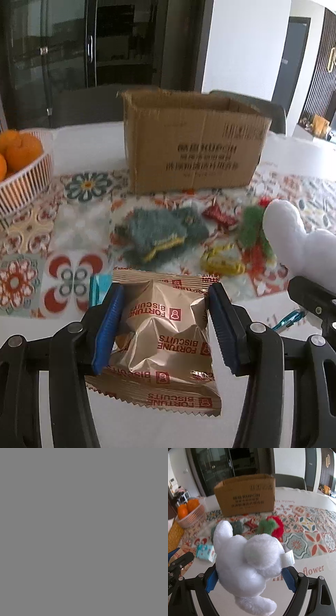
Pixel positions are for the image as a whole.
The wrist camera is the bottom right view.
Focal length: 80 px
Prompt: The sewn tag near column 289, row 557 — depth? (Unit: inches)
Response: About 3.1 inches from the camera.

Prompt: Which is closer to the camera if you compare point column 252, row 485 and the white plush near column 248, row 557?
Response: The white plush near column 248, row 557 is the nearer one.

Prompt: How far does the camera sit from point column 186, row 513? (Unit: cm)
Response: I'd estimate 32.1 centimeters.

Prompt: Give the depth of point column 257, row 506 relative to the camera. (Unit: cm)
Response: I'd say 32.1 centimeters.

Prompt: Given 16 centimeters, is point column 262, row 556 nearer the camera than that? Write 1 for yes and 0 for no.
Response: 1

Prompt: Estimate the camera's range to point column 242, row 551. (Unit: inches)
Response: It's 3.2 inches away.

